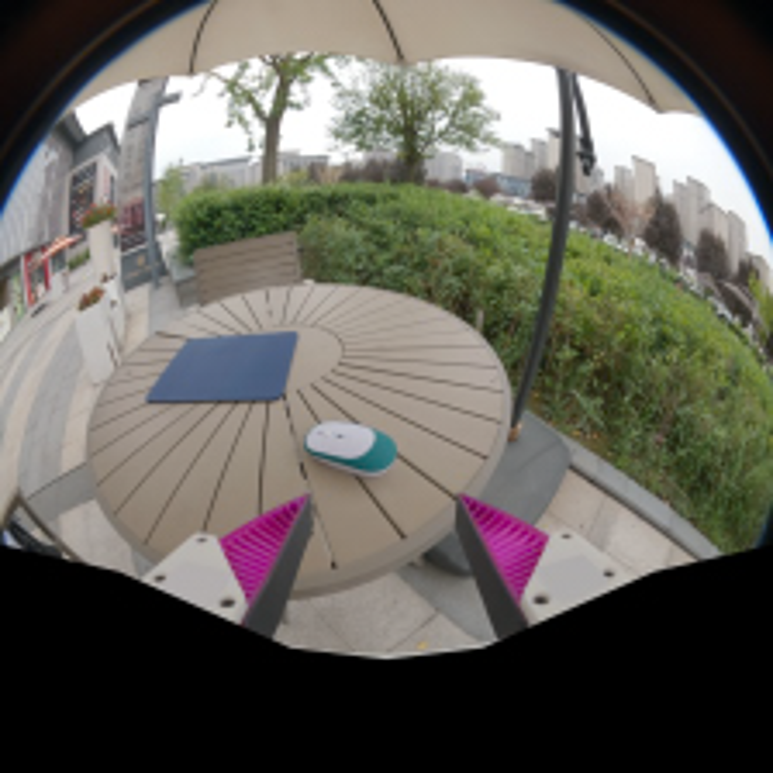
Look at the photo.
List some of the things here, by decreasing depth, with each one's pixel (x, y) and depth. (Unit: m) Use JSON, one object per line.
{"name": "green tree", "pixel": [212, 181], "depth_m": 3.567}
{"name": "green tree", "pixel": [170, 184], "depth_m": 3.113}
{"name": "brown wooden chair", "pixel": [267, 260], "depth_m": 1.160}
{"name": "dark blue mouse pad", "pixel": [229, 367], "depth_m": 0.465}
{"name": "white and teal mouse", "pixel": [357, 450], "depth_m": 0.310}

